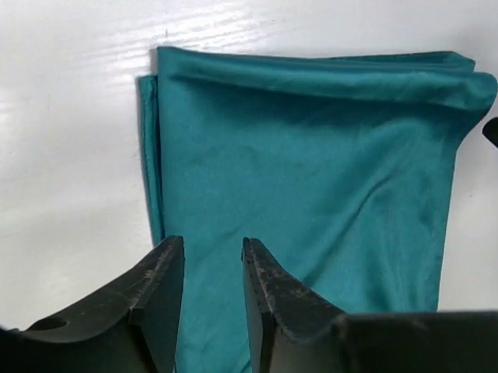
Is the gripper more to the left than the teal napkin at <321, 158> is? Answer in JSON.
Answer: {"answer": true}
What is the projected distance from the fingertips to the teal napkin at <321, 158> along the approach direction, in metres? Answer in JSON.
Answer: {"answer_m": 0.111}
